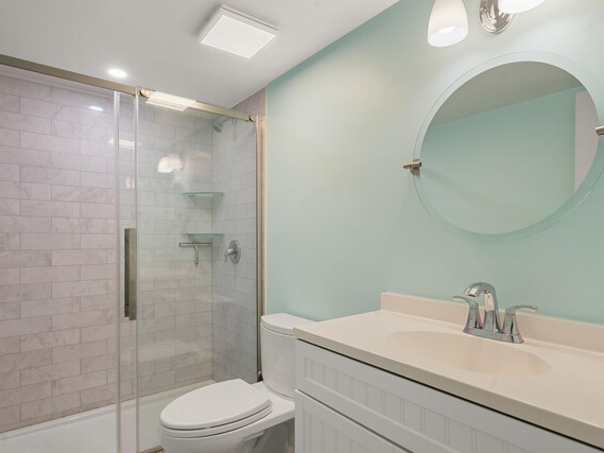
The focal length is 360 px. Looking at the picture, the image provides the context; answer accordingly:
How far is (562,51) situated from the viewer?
1109 mm

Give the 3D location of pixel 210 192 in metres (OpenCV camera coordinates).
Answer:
(-0.58, -0.21, 2.25)

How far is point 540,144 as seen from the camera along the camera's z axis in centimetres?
115

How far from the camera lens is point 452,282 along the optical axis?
1.36m

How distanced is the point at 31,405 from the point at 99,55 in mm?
2279

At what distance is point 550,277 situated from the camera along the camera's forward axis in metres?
1.11

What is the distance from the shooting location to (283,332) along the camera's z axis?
189cm

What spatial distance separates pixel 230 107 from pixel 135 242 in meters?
1.43

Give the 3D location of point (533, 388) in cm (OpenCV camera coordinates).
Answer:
(48, 34, 75)

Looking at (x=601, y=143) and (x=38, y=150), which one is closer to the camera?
(x=601, y=143)

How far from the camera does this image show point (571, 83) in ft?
3.56

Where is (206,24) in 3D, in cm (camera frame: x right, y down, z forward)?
(-47, -98, 174)

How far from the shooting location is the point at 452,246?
1363 millimetres

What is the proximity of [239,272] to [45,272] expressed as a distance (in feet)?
4.37

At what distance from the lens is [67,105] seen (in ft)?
8.33

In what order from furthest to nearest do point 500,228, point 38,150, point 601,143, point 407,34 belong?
point 38,150 → point 407,34 → point 500,228 → point 601,143

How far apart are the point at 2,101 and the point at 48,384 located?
191 cm

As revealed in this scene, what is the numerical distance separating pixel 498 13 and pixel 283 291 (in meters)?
1.73

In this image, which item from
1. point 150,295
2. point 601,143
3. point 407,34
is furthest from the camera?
point 150,295

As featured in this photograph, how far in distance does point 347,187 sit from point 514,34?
0.89 metres

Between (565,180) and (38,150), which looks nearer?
(565,180)

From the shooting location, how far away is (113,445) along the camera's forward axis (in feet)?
7.52
